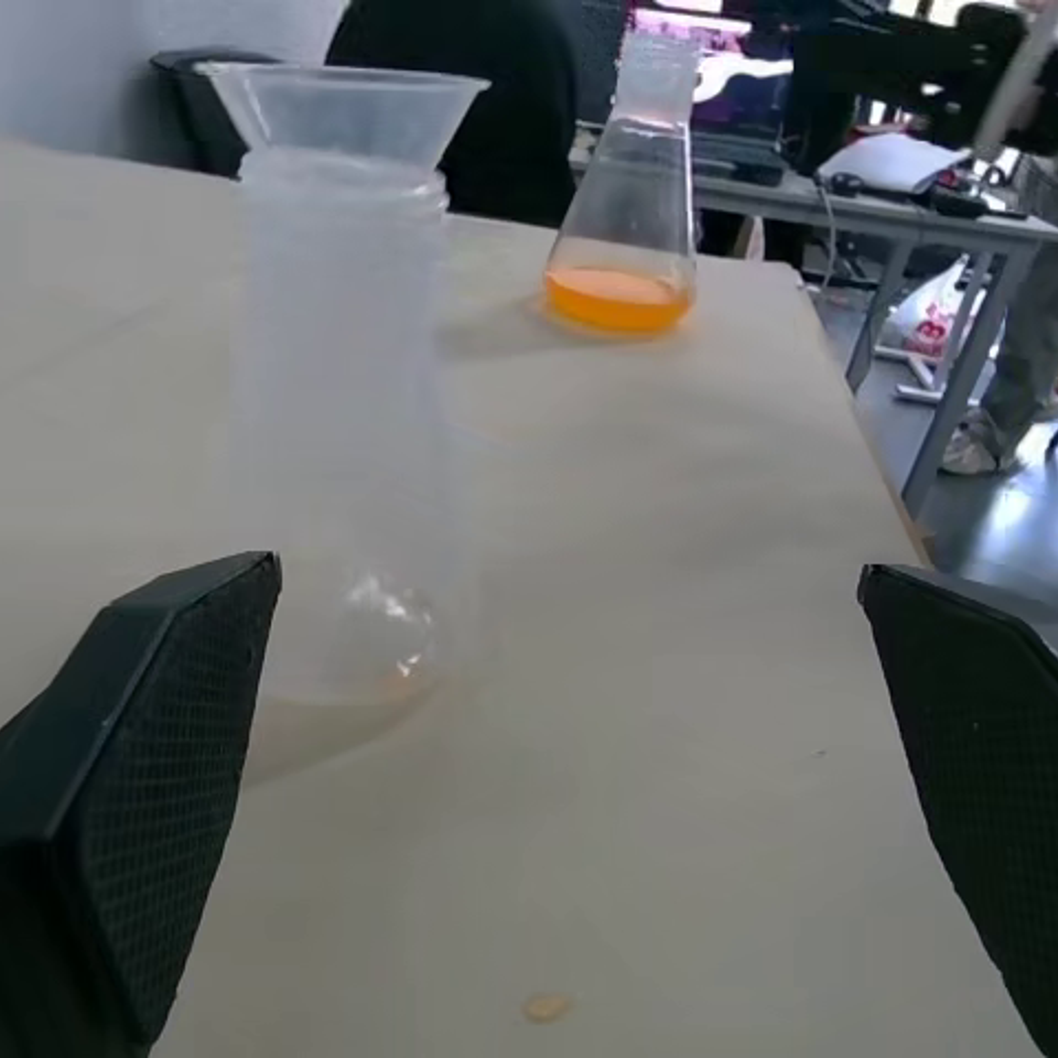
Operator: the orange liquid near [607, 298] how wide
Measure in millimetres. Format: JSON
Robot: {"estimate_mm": 32}
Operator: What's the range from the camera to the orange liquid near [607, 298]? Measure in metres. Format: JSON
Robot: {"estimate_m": 0.490}
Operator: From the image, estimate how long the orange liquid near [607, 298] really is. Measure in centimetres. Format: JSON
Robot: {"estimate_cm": 8.1}
